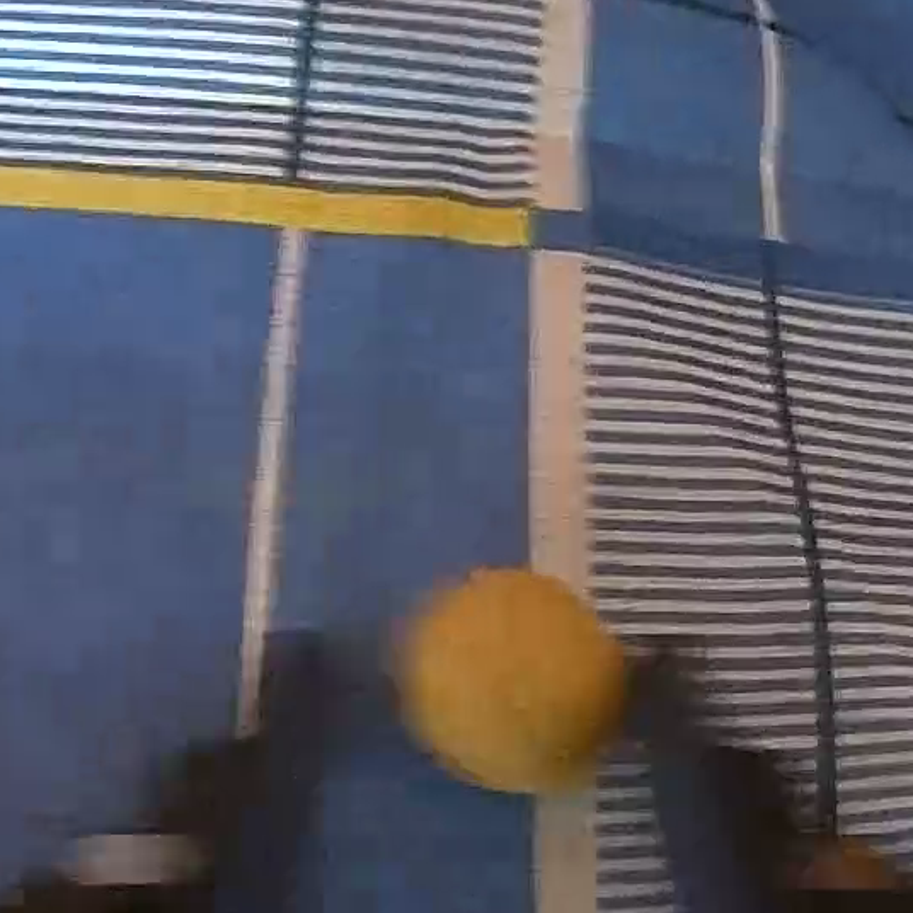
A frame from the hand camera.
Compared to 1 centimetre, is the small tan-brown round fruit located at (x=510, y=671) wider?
Yes.
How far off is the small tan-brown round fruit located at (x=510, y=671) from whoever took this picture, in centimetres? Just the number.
11.3
